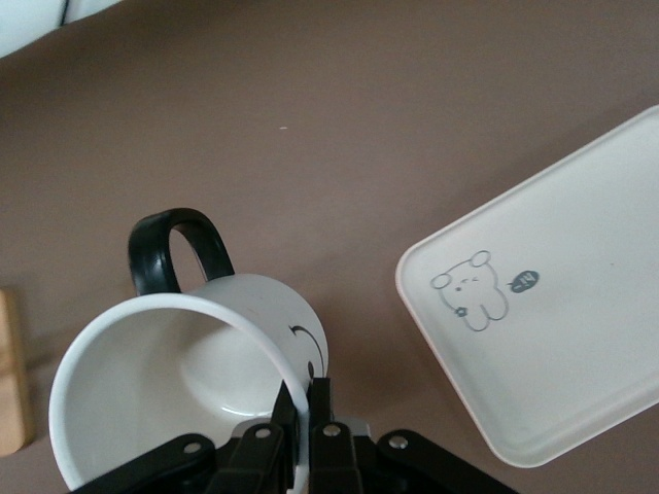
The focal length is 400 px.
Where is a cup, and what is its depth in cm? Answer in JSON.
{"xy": [170, 364], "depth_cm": 19.4}
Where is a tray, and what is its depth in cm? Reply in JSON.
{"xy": [531, 295], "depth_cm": 35.9}
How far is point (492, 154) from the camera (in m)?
0.371
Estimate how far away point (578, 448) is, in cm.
34.9
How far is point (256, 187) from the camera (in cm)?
38.6
